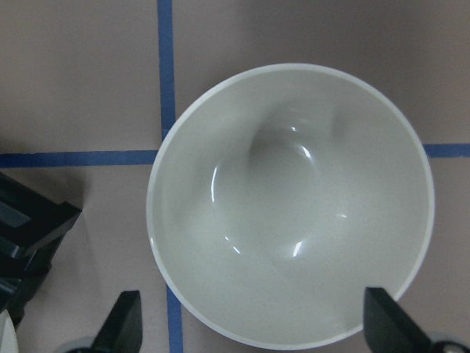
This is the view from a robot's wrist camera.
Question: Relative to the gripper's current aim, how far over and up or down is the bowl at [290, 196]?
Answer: To center the bowl at [290, 196] on the tool axis, the gripper moves 35 mm right and 26 mm up.

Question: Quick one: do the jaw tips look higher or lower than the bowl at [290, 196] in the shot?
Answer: The jaw tips are lower in the shot.

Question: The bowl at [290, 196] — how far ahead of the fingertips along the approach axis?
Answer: Only counting the approach direction, the bowl at [290, 196] is forward of the fingertip plane by 99 mm.

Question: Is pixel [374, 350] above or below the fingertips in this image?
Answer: In the image, pixel [374, 350] is below the fingertips.

